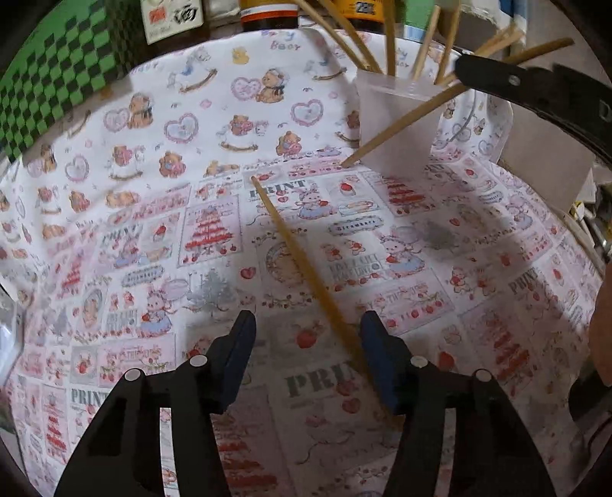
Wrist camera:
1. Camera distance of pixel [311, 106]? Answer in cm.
21.4 centimeters
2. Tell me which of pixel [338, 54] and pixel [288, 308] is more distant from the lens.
pixel [338, 54]
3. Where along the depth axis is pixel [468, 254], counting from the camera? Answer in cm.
15.3 centimeters
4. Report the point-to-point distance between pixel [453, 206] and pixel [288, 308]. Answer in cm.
17.9 centimeters
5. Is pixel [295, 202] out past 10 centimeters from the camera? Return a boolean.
true
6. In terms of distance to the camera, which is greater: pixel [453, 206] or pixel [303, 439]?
pixel [453, 206]
